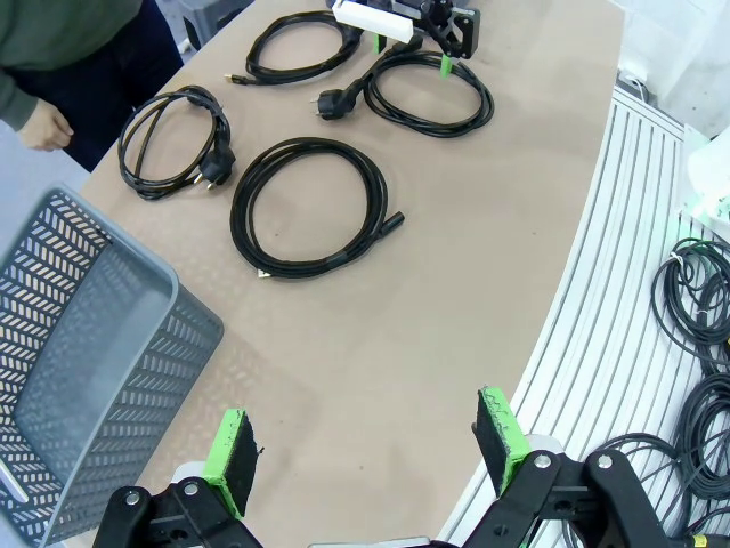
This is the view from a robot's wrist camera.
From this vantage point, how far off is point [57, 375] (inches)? 15.1 in.
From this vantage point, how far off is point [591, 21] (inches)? 21.7 in.
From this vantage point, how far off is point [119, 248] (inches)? 16.8 in.
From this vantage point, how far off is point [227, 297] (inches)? 16.2 in.
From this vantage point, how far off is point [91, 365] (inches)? 15.3 in.
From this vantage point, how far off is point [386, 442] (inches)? 14.6 in.
